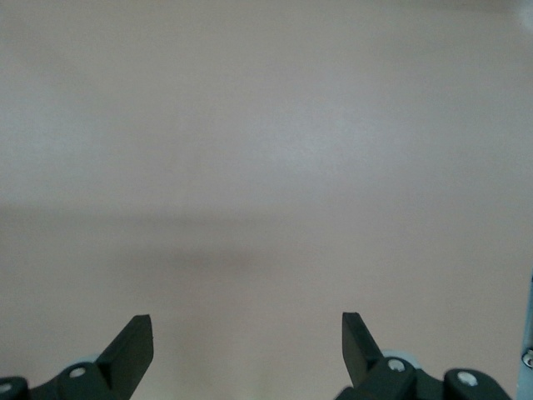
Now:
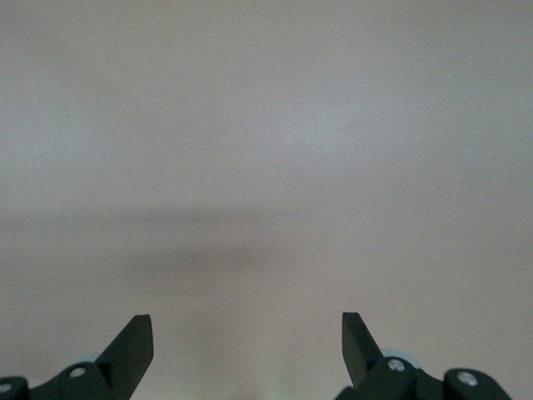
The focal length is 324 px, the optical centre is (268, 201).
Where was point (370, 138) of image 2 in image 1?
[351, 162]
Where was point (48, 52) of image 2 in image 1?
[47, 63]
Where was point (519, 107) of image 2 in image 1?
[491, 140]
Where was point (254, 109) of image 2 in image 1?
[242, 128]
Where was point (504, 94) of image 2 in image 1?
[478, 127]
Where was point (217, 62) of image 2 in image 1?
[210, 81]
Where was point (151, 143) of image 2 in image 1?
[141, 155]
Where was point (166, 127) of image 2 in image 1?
[157, 141]
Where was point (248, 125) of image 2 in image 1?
[236, 143]
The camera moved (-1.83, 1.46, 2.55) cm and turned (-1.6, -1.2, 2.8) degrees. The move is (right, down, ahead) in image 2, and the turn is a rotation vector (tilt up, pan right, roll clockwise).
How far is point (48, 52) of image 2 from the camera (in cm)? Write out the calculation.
In image 1: (47, 63)
Lens distortion: small
With the camera's turn undone = (47, 63) rotated by (1.6, 1.2, -2.8) degrees = (48, 65)
Shift in y = 65 - 52 = 13 px
Pixels from centre = 65 - 201 = -136 px
Depth = (focal length * move down - pixels from centre * move ahead) / shift = (324 * 1.46 - (-136) * 2.55) / 13 = (473.04 - (-346.8)) / 13 = 819.84 / 13 = 63.1 cm
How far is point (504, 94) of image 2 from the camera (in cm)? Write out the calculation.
In image 1: (478, 127)
Lens distortion: small
With the camera's turn undone = (478, 127) rotated by (1.6, 1.2, -2.8) degrees = (485, 106)
Shift in x = 485 - 504 = -19 px
Pixels from centre = 485 - 268 = 217 px
Depth = (focal length * move right - pixels from centre * move ahead) / shift = (324 * (-1.83) - 217 * 2.55) / (-19) = (-592.92 - 553.35) / (-19) = -1146.27 / (-19) = 60.3 cm
